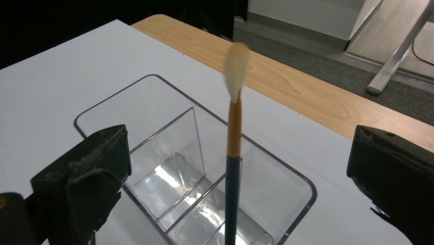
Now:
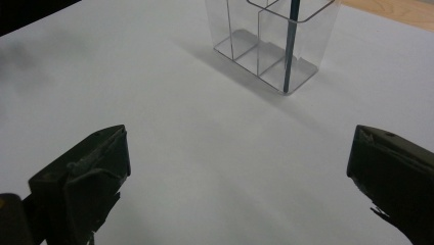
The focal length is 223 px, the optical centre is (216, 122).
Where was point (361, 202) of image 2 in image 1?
out of view
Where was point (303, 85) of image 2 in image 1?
out of view
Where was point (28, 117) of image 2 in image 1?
out of view
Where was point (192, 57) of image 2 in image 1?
hidden
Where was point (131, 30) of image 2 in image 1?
[26, 141]
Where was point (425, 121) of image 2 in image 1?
out of view
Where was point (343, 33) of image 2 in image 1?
[307, 166]
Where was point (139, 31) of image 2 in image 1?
[37, 144]
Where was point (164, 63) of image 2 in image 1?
hidden
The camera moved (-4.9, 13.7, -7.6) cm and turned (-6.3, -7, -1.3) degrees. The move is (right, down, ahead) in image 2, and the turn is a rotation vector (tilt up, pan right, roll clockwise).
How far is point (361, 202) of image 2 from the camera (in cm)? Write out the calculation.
Match in image 1: out of view, so can't triangulate
Depth ≈ 17.1 cm
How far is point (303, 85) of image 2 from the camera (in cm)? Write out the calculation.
Match in image 1: out of view, so can't triangulate
Depth ≈ 24.4 cm
